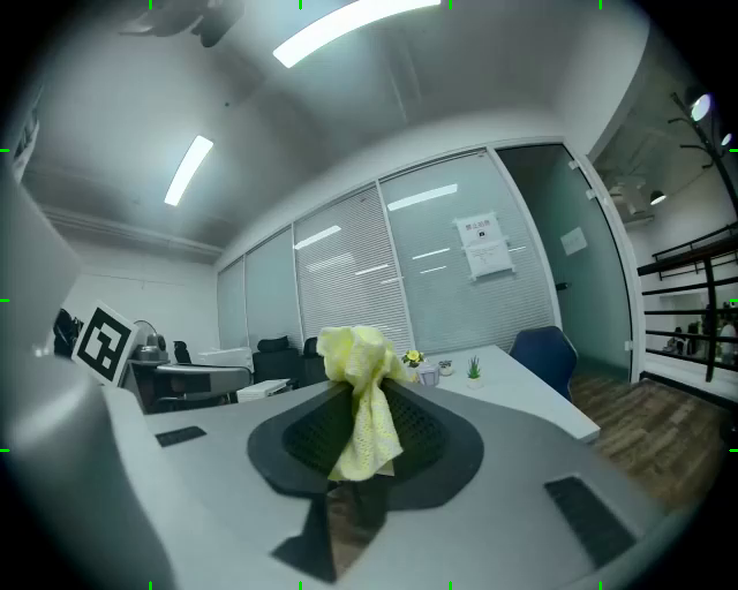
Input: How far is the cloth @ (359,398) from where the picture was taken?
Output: 0.10 m
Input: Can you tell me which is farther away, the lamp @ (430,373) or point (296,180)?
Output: point (296,180)
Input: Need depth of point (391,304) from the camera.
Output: 1.42 m
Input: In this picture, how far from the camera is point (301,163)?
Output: 1.92 m
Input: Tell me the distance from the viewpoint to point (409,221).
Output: 1.42 m
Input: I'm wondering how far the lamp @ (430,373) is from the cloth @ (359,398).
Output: 0.47 m
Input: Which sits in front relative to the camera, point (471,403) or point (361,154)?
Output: point (471,403)
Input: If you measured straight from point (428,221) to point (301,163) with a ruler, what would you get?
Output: 1.88 m
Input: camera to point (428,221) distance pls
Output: 1.35 m
